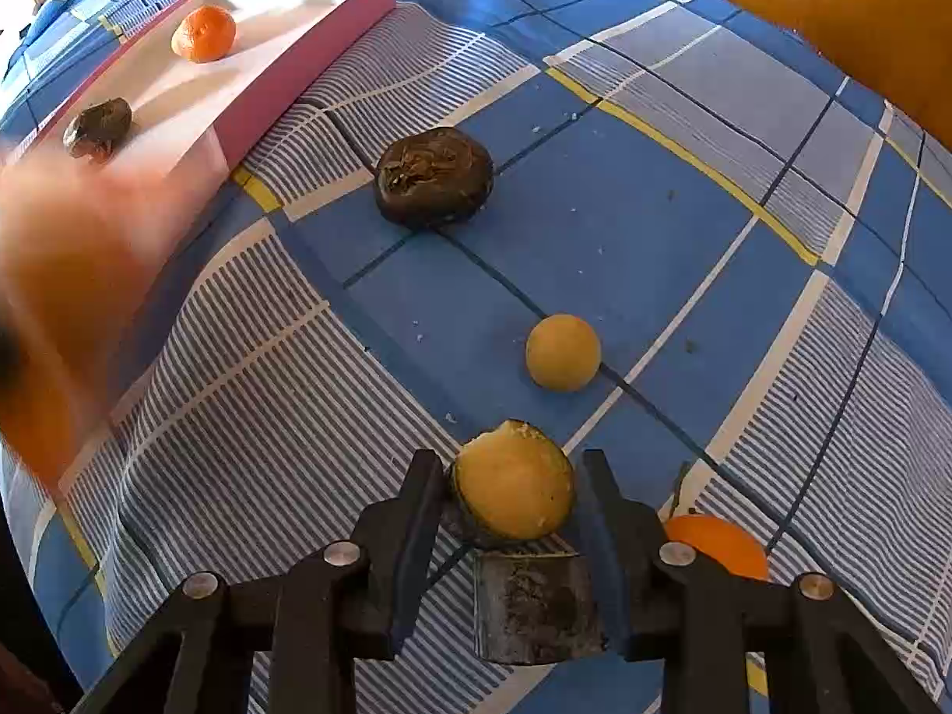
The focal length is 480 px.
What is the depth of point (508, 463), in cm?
11.9
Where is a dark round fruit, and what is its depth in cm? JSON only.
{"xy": [433, 179], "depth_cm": 16.4}
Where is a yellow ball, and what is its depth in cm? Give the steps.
Position in the image: (563, 348)
Endpoints: (563, 314), (563, 391)
Apparent size = 391 - 314 = 77 px
Real size ≈ 2.4 cm
Distance from the camera = focal length × real size / apparent size = 480 × 2.4 / 77 = 15.0 cm
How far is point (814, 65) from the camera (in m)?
0.25
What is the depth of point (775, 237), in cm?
18.6
